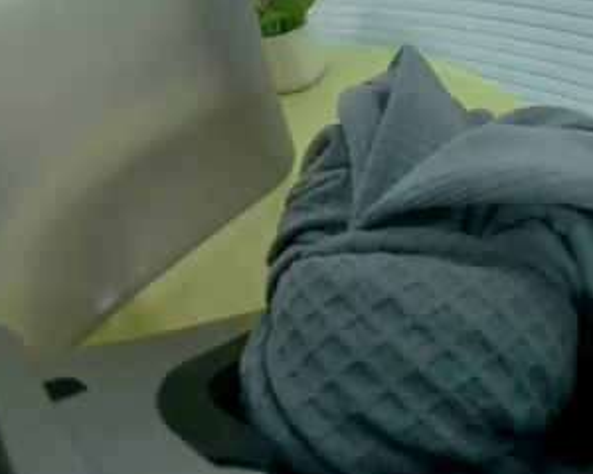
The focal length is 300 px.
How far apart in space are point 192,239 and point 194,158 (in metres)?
0.073

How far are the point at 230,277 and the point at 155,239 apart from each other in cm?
6.5

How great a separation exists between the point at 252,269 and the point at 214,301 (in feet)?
0.116

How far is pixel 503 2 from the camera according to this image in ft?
0.746

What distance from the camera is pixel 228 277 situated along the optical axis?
0.800 feet

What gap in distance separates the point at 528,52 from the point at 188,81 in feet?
1.276

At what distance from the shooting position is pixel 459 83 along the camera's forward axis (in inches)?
11.82

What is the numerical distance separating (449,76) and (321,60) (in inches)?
7.29

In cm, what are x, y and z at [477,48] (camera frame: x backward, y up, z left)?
(-30.4, 26.0, -23.7)

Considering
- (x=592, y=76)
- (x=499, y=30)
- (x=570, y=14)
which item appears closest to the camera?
(x=570, y=14)

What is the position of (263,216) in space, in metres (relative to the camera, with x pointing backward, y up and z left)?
(-0.265, 0.017, 0.027)

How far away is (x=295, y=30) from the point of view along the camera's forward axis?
0.327 metres

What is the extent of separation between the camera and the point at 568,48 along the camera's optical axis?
0.203m

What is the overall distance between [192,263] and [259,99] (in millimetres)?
141

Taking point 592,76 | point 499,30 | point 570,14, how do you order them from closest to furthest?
point 570,14 < point 592,76 < point 499,30

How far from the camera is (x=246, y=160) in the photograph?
9.56 inches

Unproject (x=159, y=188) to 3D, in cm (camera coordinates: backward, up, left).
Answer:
(-22.1, 3.0, 9.8)

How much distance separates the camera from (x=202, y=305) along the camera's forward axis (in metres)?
0.239

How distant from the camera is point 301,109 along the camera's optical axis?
0.353 metres

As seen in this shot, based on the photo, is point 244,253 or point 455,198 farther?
point 244,253

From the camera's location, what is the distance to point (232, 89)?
198mm

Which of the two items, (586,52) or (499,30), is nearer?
(586,52)
